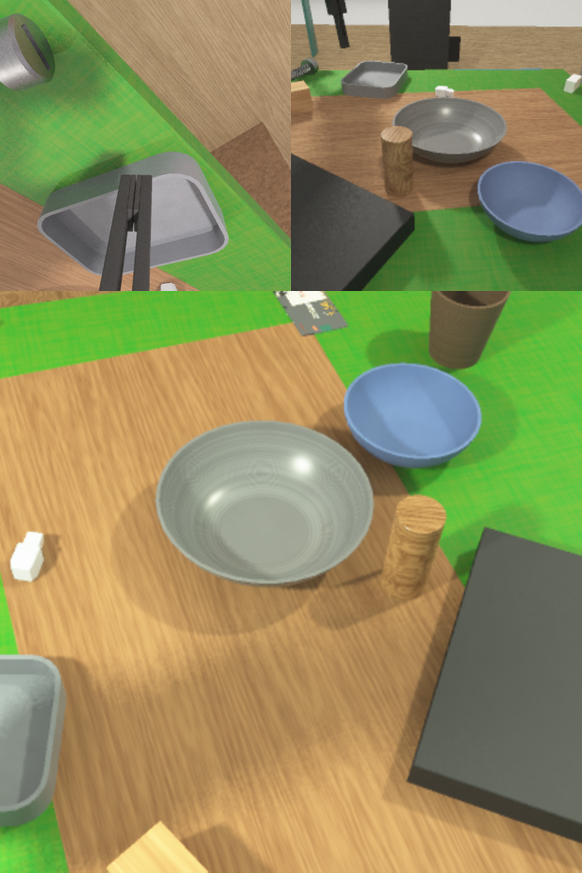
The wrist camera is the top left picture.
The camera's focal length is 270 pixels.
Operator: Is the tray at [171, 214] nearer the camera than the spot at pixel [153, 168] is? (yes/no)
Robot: No
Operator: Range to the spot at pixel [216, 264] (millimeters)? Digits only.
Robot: 326
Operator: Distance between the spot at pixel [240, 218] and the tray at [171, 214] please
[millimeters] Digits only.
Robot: 71
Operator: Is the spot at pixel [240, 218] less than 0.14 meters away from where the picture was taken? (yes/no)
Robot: No
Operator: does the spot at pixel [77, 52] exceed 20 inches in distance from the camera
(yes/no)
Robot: No
